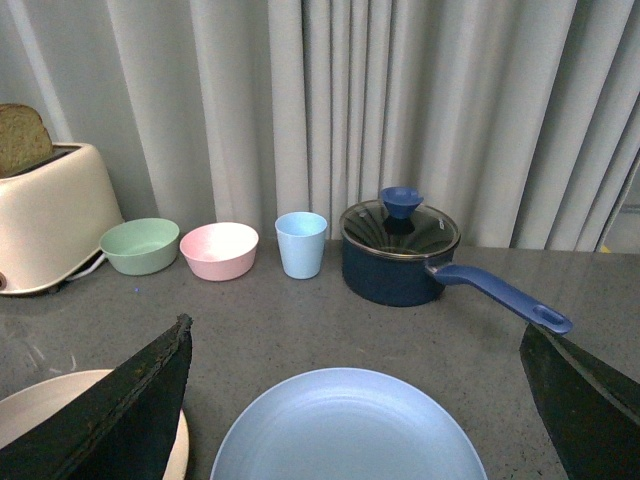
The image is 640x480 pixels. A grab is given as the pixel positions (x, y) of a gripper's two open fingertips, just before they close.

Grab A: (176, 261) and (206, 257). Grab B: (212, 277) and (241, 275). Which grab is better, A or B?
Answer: A

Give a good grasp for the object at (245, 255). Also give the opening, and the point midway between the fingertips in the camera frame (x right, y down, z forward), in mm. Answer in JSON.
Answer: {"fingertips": [[228, 253], [262, 241]], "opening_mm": 63, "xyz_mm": [-122, 4, 657]}

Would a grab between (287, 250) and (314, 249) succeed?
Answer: No

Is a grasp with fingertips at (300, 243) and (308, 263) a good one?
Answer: Yes

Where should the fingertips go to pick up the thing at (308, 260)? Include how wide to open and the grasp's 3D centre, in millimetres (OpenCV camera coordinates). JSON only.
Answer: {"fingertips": [[270, 249], [330, 250]], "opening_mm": 88, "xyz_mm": [-29, 7, 577]}

